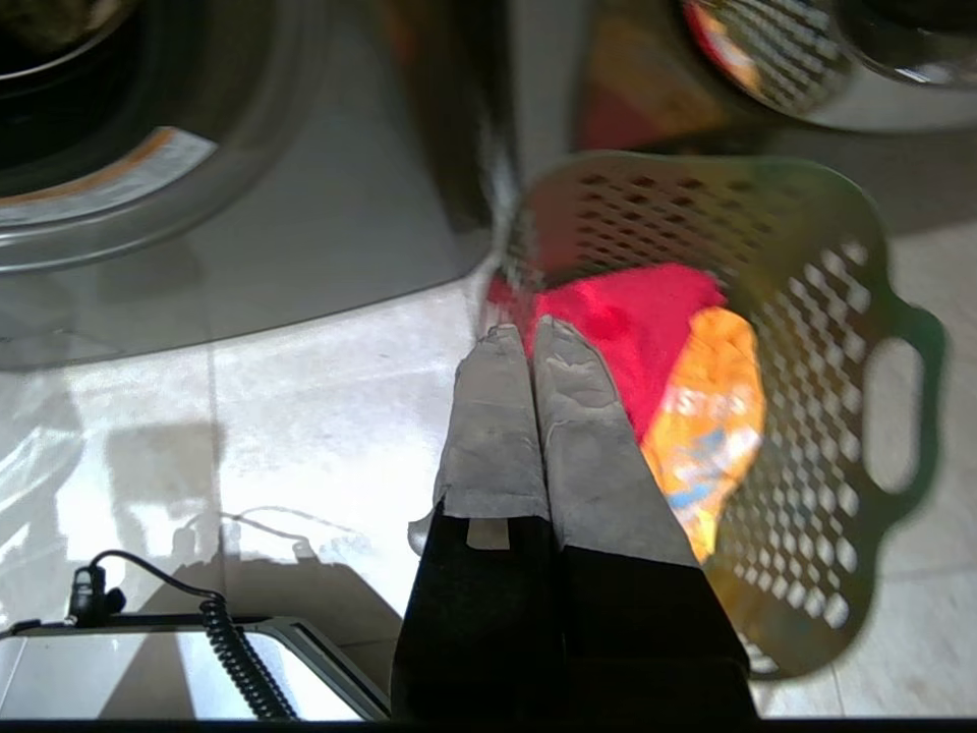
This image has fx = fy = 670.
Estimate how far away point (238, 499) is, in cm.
79.4
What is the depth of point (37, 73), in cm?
52.1
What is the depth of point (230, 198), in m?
0.521
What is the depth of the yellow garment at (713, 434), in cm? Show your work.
Real size ≈ 10.2 cm
Edges: (657, 412), (755, 452)
Size in the image = √((755 - 657)² + (452 - 412)²) = 106 px
Distance from the camera = focal length × real size / size in the image = 670 × 10.2 / 106 = 64.5 cm
